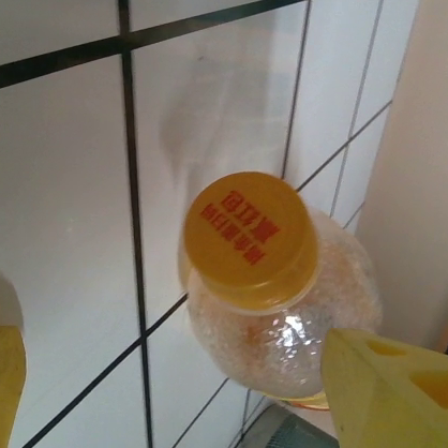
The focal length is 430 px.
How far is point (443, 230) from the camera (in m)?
0.401
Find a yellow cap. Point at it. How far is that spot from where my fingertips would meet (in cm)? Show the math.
Where the fingertips would meet: at (172, 347), depth ≈ 9.4 cm
Yellow cap: at (250, 236), depth ≈ 9.6 cm
Forward = object depth - fingertip depth = 9.6 - 9.4 = 0.2 cm
Right of the fingertips ≈ 1.8 cm
Down from the fingertips ≈ -2.4 cm
Total distance = √(forward² + right² + down²) = √(0.2² + 1.8² + (-2.4)²) = 3.0 cm
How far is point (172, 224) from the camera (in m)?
0.138
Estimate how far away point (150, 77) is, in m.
0.106
